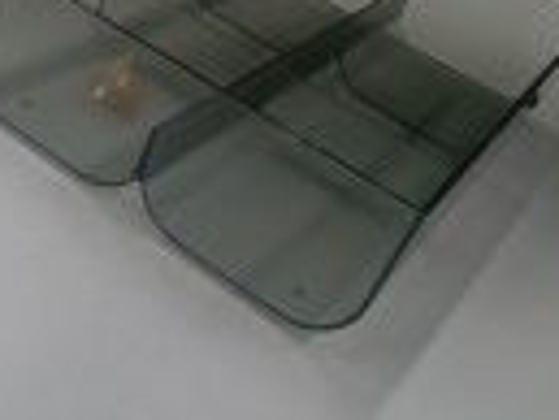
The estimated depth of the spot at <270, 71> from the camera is 27.3 cm.
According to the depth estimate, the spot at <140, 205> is 24.0 cm from the camera.
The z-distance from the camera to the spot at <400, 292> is 25.6 cm.
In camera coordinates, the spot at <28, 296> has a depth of 20.0 cm.
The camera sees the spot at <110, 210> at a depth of 23.4 cm.
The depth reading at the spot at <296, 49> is 28.6 cm.
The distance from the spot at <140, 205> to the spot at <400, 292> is 7.0 cm.
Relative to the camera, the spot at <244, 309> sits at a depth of 22.6 cm.
